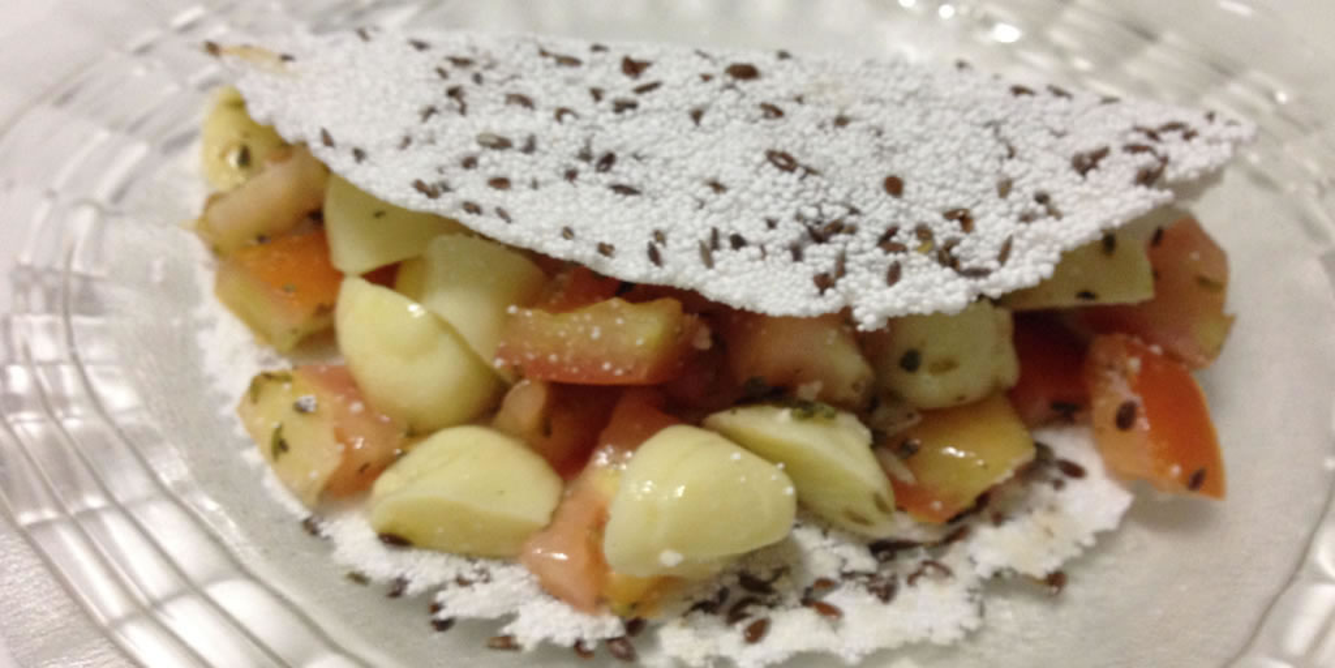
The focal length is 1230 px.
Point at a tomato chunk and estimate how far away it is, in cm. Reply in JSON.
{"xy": [589, 514], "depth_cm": 18.4}
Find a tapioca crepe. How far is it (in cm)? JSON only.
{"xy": [732, 158], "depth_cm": 19.0}
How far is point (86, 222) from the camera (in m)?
0.214
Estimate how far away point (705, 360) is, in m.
0.198
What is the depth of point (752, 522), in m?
0.176
